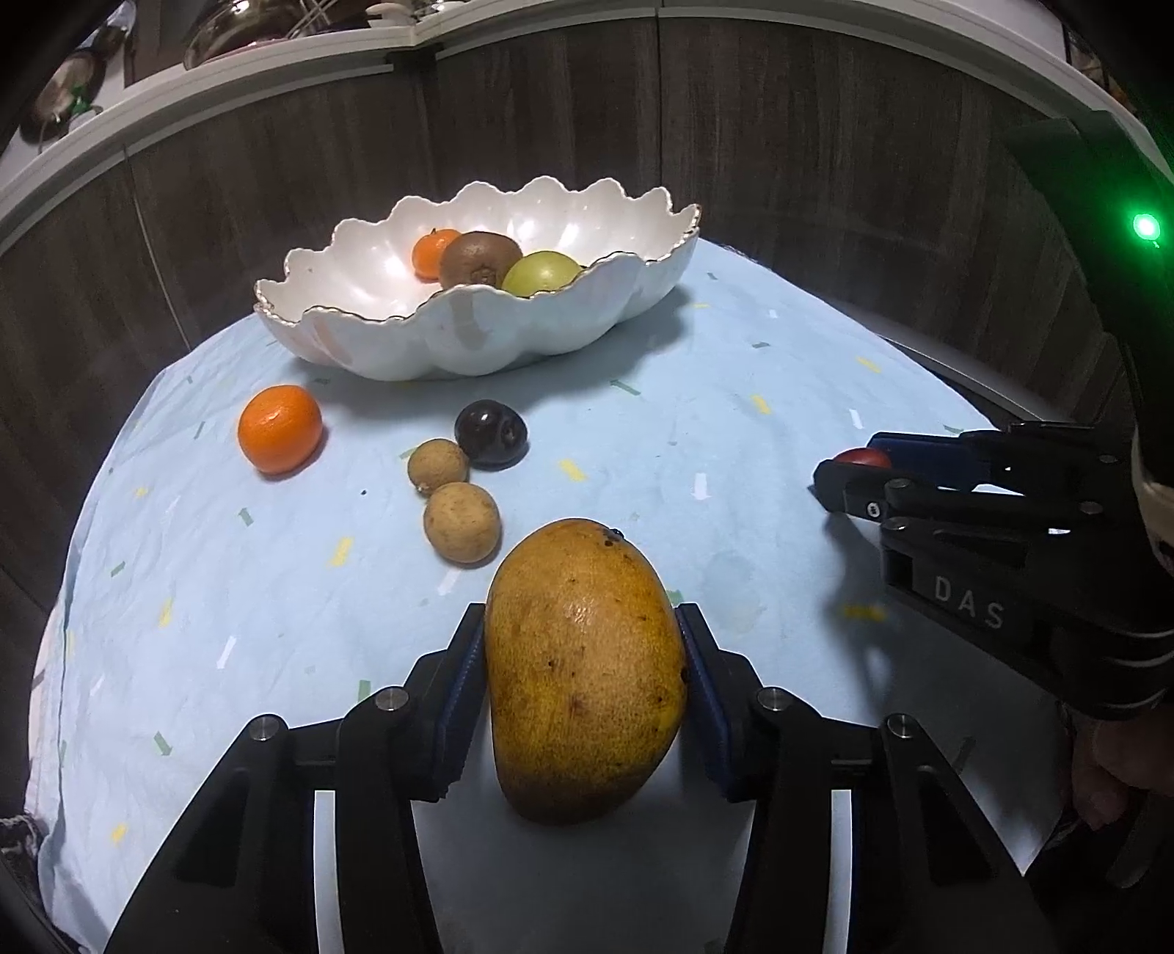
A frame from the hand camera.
- Return the name of the smaller real object: the speckled yellow mango or the dark round fruit at (x=491, y=432). Return JSON.
- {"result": "dark round fruit"}
- Taking the speckled yellow mango as the fixed target, in which direction, right or left, must the scalloped white bowl at (x=393, y=336) travel within the frame? Return JSON.
- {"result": "right"}
- Image-space vertical direction of the speckled yellow mango relative to the dark round fruit at (x=491, y=432): up or down? Return JSON.
- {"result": "down"}
- Is the dark round fruit at (x=491, y=432) a place that the speckled yellow mango reaches by moving closer to the camera or farther from the camera? Return JSON.
- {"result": "farther"}
- In the image, does the small brown fruit at (x=438, y=461) appear up or down from the speckled yellow mango? Return JSON.
- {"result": "up"}
- Does the speckled yellow mango lie closer to the camera than the small brown fruit at (x=438, y=461), or farther from it? Return JSON.
- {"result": "closer"}
- Which way, closer to the camera or farther from it, must the speckled yellow mango be carried to arrive at the scalloped white bowl at (x=393, y=336)? Return JSON.
- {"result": "farther"}
